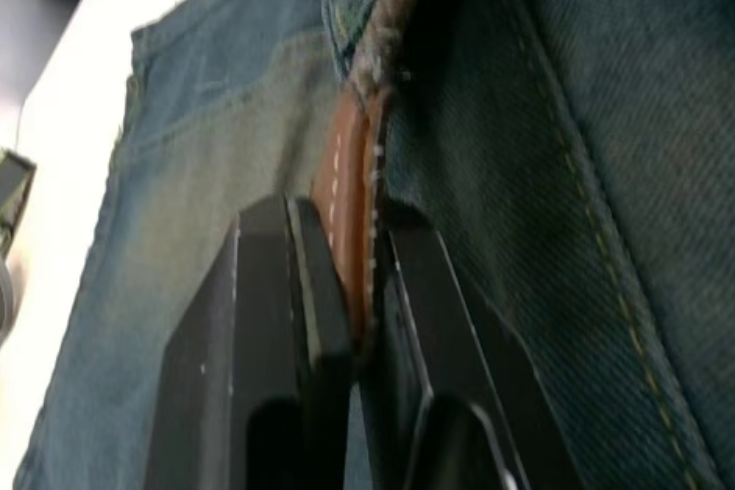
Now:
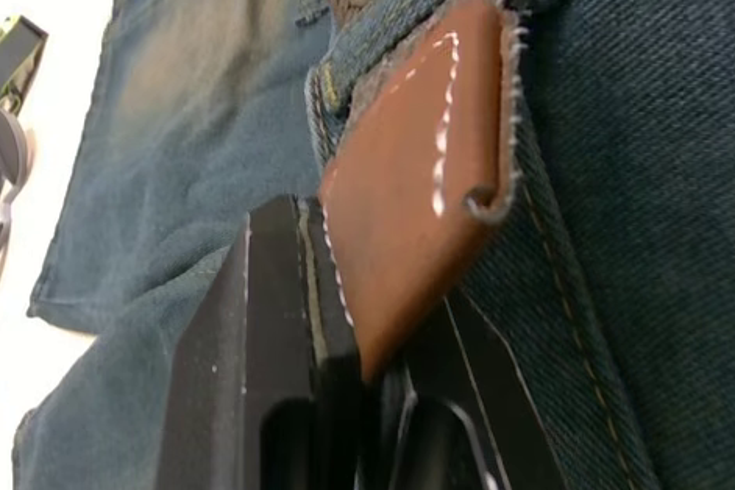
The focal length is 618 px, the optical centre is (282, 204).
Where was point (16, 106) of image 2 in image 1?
[6, 242]
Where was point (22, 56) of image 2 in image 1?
[11, 190]
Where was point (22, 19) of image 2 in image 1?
[10, 153]
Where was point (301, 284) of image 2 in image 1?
on the gripper
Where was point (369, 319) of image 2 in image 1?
moved
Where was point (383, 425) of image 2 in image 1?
on the gripper
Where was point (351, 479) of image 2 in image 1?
on the gripper
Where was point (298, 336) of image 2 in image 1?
on the gripper
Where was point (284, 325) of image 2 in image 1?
on the gripper
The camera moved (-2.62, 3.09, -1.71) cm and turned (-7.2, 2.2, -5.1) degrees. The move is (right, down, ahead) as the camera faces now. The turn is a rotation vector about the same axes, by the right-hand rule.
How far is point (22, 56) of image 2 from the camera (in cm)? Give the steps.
In image 1: (11, 190)
Lens distortion: small
Corrected for the turn = (11, 190) rotated by (7.2, -2.2, 5.1) degrees = (-16, 85)
Disparity in x = -16 - 22 = -38 px
Pixels from centre = -16 - 282 = -298 px
Depth = (focal length × move right - pixels from centre × move ahead) / disparity = (618 × (-2.62) - (-298) × (-1.71)) / (-38) = (-1619.16 - 509.58) / (-38) = -2128.74 / (-38) = 56.0 cm
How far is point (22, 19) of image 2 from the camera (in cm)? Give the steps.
In image 1: (10, 153)
Lens distortion: small
Corrected for the turn = (10, 153) rotated by (7.2, -2.2, 5.1) degrees = (-16, 46)
Disparity in x = -16 - 22 = -38 px
Pixels from centre = -16 - 282 = -298 px
Depth = (focal length × move right - pixels from centre × move ahead) / disparity = (618 × (-2.62) - (-298) × (-1.71)) / (-38) = (-1619.16 - 509.58) / (-38) = -2128.74 / (-38) = 56.0 cm
